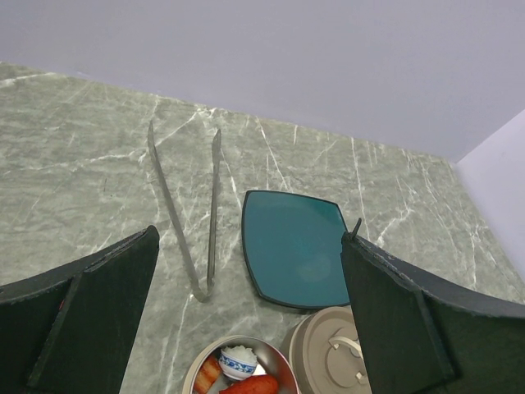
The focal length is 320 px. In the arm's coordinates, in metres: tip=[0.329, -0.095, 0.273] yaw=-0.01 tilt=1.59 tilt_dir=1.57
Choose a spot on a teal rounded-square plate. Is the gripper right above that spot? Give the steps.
Teal rounded-square plate: at (292, 231)
Spot straight below the gripper: (158, 365)
Gap right in the picture ≈ 0.155 m
Gap up in the picture ≈ 0.199 m
Picture right, in the arm's axes = (cos(yaw), sin(yaw)) = (cos(-0.01), sin(-0.01)) = (1.000, -0.010)
Picture up, in the arm's axes = (-sin(yaw), cos(yaw)) = (0.010, 1.000)
Move = gap right * picture right + gap up * picture up = 0.155 * (1.000, -0.010) + 0.199 * (0.010, 1.000) = (0.157, 0.197) m
Goal = tip + move = (0.329, -0.095) + (0.157, 0.197) = (0.486, 0.102) m
Length of the move = sqrt(0.157^2 + 0.197^2) = 0.252 m
Lined up (within 0.02 m)? 0.252 >= 0.02, so no
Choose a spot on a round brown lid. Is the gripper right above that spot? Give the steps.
Round brown lid: at (326, 348)
Spot straight below the gripper: (158, 365)
Gap right in the picture ≈ 0.167 m
Gap up in the picture ≈ 0.022 m
Picture right, in the arm's axes = (cos(yaw), sin(yaw)) = (cos(-0.01), sin(-0.01)) = (1.000, -0.010)
Picture up, in the arm's axes = (-sin(yaw), cos(yaw)) = (0.010, 1.000)
Move = gap right * picture right + gap up * picture up = 0.167 * (1.000, -0.010) + 0.022 * (0.010, 1.000) = (0.167, 0.020) m
Goal = tip + move = (0.329, -0.095) + (0.167, 0.020) = (0.496, -0.075) m
Length of the move = sqrt(0.167^2 + 0.020^2) = 0.168 m
Lined up (within 0.02 m)? 0.168 >= 0.02, so no
